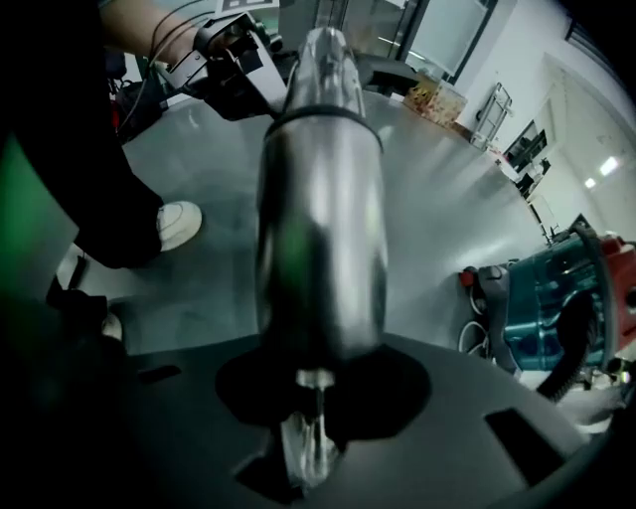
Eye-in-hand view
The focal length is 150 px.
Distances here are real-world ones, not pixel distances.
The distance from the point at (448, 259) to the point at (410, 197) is 224mm.
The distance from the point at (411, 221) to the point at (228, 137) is 714mm.
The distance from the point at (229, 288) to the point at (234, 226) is 140mm.
